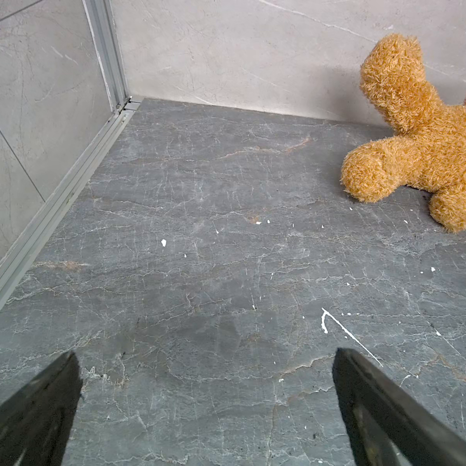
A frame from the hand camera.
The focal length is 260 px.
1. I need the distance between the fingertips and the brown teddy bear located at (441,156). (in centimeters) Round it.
~42 cm
